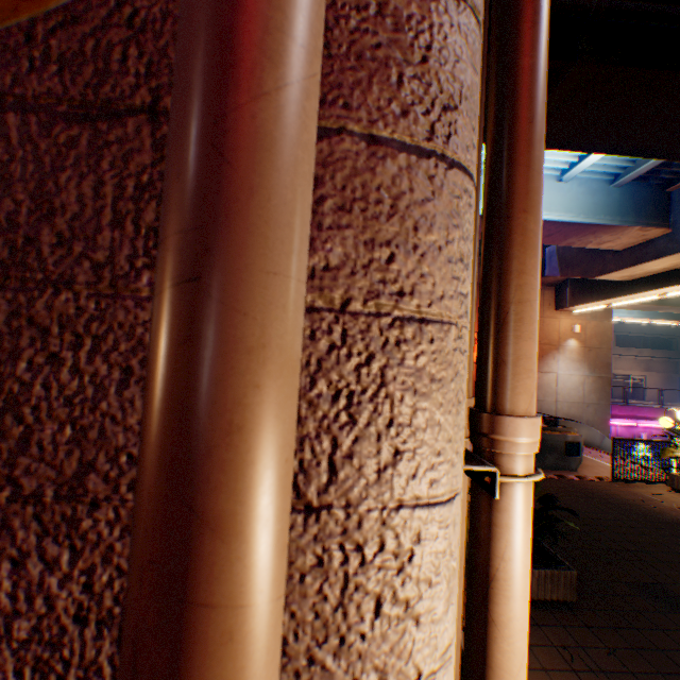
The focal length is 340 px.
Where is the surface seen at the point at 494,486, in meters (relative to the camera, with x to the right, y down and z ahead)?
(0.49, 0.46, 1.07)

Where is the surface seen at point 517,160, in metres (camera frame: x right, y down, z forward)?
(0.63, -0.63, 1.20)

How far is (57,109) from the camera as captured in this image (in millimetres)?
708

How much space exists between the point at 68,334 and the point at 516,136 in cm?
147

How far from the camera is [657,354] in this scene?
44469mm

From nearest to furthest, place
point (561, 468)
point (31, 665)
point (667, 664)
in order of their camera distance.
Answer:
point (31, 665) → point (667, 664) → point (561, 468)

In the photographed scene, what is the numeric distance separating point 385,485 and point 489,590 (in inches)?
31.1

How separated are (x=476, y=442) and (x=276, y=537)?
3.25ft

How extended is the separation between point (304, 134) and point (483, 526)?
50.7 inches

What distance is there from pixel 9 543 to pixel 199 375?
0.68 metres

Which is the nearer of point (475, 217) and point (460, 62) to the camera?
point (460, 62)

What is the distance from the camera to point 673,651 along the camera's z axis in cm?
366

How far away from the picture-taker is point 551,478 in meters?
9.27

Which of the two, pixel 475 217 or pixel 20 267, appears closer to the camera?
pixel 20 267

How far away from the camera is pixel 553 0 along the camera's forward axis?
484cm

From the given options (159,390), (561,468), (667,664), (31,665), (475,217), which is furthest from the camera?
(561,468)

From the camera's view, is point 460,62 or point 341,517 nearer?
point 341,517

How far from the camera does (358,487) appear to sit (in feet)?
2.33

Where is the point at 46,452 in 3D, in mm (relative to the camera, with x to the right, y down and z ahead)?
(-582, 222, 674)

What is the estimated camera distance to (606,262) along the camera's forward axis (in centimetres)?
1329

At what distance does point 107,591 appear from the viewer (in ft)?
2.19

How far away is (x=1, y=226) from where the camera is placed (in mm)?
692

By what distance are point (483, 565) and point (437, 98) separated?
55.5 inches
